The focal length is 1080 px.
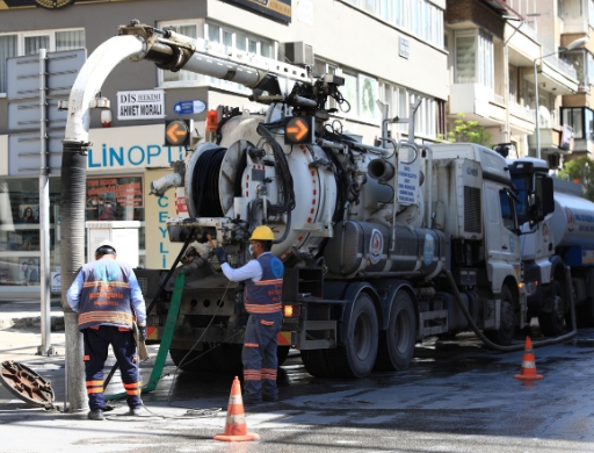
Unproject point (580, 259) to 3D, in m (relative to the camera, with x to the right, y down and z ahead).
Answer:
(5.72, 0.67, 21.88)

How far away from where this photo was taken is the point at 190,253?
12.1 m

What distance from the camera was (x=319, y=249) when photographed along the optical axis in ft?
41.8

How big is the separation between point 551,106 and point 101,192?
1435 inches

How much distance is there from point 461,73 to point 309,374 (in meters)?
28.8

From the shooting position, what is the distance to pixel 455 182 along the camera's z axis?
15759 mm

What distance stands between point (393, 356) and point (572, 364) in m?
2.84

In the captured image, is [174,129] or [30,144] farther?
[30,144]

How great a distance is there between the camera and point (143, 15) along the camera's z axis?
2295 cm

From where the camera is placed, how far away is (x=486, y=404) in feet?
34.8

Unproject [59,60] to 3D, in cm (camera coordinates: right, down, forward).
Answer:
(-308, -214, 1405)

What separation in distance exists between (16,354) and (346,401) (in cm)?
665

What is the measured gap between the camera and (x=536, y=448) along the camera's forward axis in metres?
8.05

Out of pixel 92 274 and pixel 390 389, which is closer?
pixel 92 274

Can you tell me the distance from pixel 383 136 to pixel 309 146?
222 centimetres

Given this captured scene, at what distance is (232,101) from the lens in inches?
913

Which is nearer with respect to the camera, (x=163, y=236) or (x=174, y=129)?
(x=174, y=129)

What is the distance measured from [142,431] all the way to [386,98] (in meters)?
22.9

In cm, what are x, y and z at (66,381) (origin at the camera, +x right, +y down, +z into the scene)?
(-217, 146, 1023)

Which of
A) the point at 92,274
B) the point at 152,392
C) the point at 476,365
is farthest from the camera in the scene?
the point at 476,365

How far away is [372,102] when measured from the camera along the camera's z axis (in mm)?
29978

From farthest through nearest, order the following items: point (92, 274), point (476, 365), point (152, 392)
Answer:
point (476, 365) > point (152, 392) > point (92, 274)

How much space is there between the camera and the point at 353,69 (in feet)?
94.0
